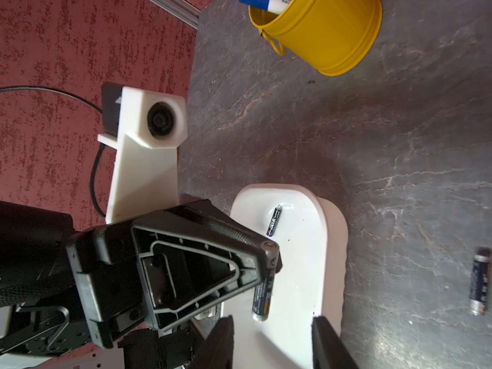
Looking at this photo, what's the depth of the held battery at pixel <263, 297> in inches? Round it. -> 5 inches.
